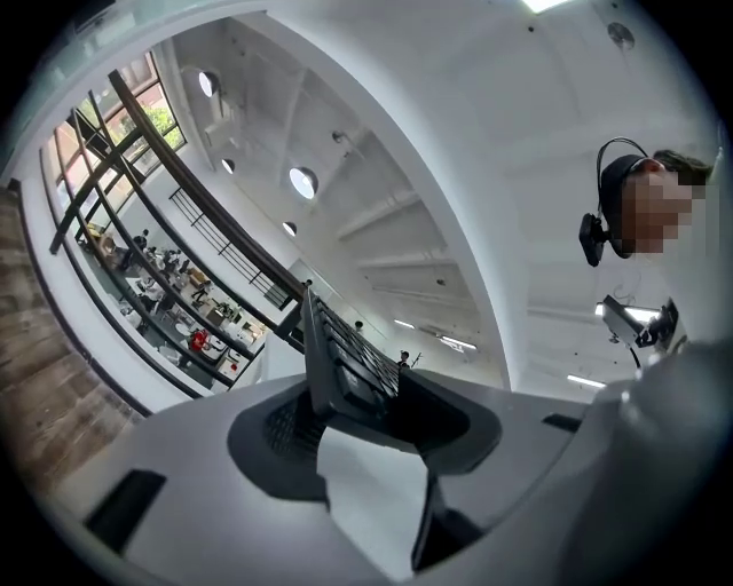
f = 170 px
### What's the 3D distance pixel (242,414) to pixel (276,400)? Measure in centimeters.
1.5 cm

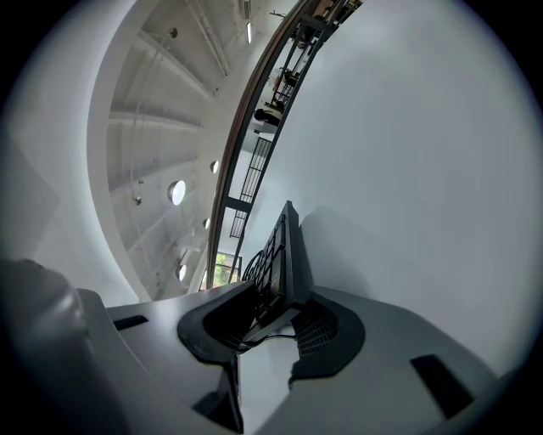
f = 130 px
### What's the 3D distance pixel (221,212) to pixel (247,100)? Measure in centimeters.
64.7 cm

